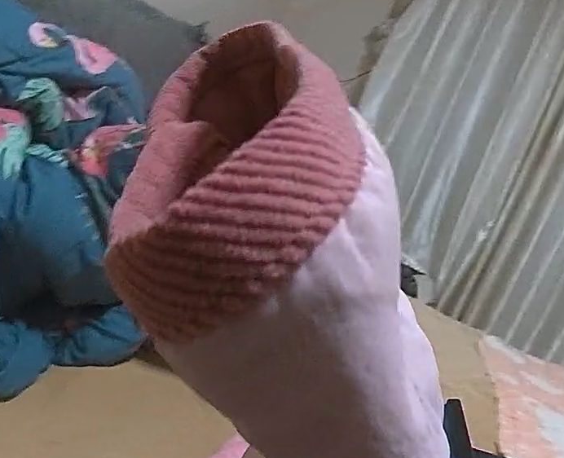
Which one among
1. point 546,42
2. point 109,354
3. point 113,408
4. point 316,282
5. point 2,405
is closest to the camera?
point 316,282

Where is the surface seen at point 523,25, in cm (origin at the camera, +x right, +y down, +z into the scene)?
(126.1, -118.1, 240.1)

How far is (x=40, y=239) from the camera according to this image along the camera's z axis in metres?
0.565

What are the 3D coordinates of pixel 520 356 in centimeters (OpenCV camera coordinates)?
(77.2, 41.1, 146.7)

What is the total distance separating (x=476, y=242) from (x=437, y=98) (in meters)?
0.825

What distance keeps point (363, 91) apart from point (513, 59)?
84.4cm

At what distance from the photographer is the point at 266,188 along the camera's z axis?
45 millimetres

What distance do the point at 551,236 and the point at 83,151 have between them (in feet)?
8.093

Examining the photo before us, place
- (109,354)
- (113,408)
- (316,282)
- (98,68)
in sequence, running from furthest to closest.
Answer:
(98,68) > (109,354) > (113,408) > (316,282)

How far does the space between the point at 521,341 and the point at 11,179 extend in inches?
105.66

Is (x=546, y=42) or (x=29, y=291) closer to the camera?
(x=29, y=291)

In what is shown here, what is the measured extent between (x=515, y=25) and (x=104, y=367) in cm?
267.0

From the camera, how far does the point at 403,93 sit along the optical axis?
264.2cm

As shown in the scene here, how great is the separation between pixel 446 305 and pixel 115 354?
222.6cm

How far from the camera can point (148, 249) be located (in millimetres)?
48

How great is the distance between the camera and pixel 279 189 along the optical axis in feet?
0.149

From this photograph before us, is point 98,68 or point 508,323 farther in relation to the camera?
point 508,323

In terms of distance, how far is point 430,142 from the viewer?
264.4cm

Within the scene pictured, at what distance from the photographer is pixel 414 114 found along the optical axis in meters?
2.647

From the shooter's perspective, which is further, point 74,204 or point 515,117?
point 515,117

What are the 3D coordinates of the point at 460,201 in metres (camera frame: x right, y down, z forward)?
(0.950, -0.160, 2.576)

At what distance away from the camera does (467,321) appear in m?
2.570

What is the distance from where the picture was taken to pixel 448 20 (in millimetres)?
2534
